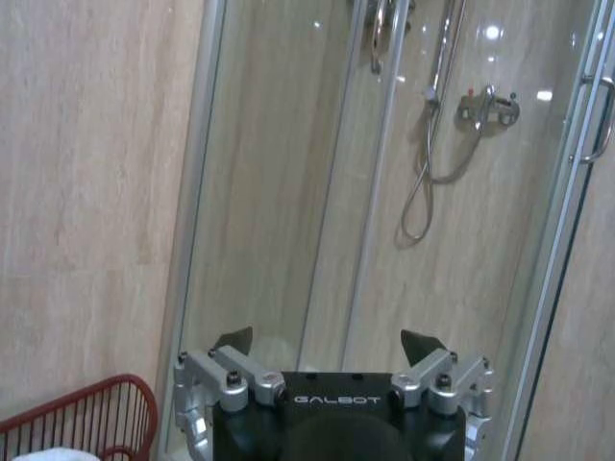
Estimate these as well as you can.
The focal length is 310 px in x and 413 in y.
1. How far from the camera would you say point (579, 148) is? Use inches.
roughly 27.5 inches
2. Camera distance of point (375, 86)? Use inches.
roughly 22.2 inches
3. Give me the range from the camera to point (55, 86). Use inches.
roughly 20.4 inches
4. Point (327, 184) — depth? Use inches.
roughly 23.8 inches
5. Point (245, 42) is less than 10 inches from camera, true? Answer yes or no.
no
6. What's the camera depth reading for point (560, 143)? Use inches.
roughly 35.9 inches
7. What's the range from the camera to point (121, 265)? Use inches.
roughly 26.1 inches
